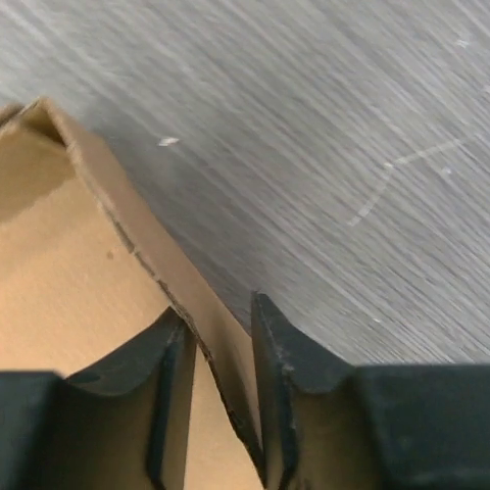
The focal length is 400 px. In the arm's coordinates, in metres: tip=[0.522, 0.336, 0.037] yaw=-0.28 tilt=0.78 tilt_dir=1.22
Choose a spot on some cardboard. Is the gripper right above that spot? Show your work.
Cardboard: pixel (32, 234)
Spot straight below the gripper: (220, 293)
Error right in the image ≈ -0.072 m
Error up in the image ≈ 0.023 m
Image right, in the arm's axes = (cos(yaw), sin(yaw)) = (cos(-0.28), sin(-0.28)) = (0.961, -0.276)
Image up, in the arm's axes = (-sin(yaw), cos(yaw)) = (0.276, 0.961)
Move = error right × image right + error up × image up = -0.072 × (0.961, -0.276) + 0.023 × (0.276, 0.961) = (-0.063, 0.042) m
Target = tip + move = (0.522, 0.336) + (-0.063, 0.042) = (0.459, 0.378) m
Length of the move = √((-0.063)² + 0.042²) = 0.076 m
Lined up (within 0.02 m)? 0.076 ≥ 0.02, so no
